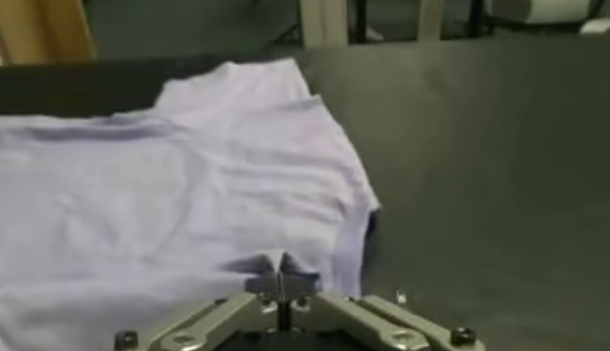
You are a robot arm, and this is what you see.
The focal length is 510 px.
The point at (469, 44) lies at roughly 0.59 m from the camera.
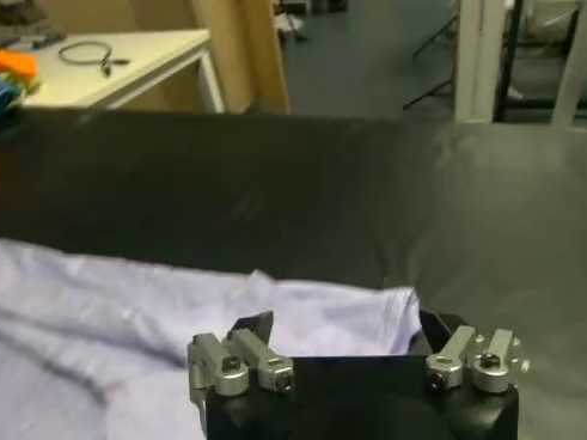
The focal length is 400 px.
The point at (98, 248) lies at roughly 0.47 m from the camera.
